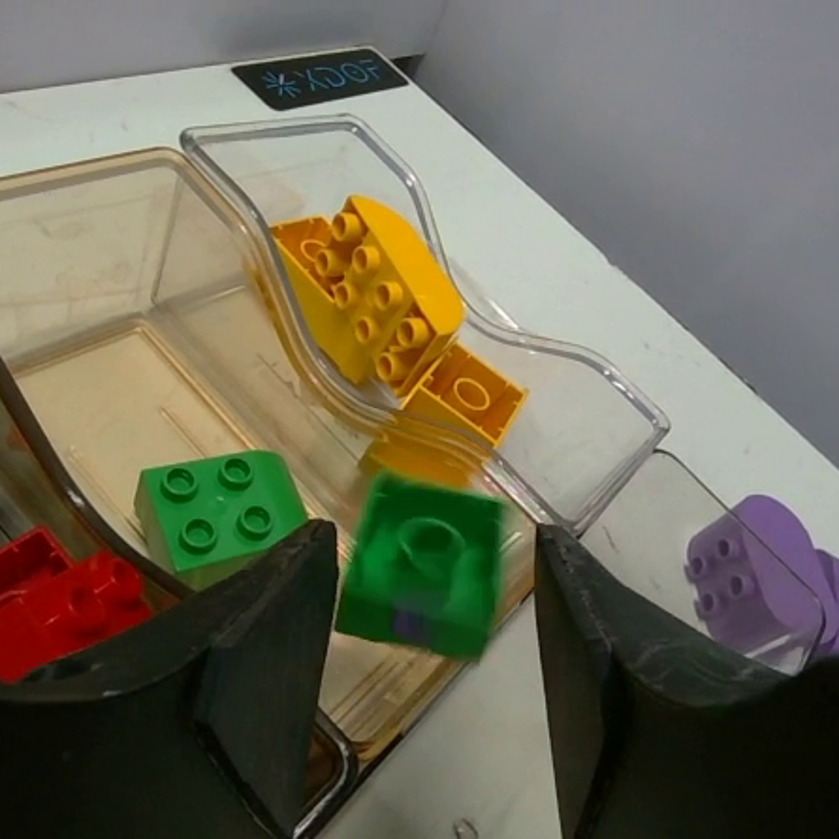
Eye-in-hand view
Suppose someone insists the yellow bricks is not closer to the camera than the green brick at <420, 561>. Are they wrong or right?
right
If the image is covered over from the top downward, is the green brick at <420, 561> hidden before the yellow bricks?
no
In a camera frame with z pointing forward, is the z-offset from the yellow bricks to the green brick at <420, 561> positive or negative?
negative
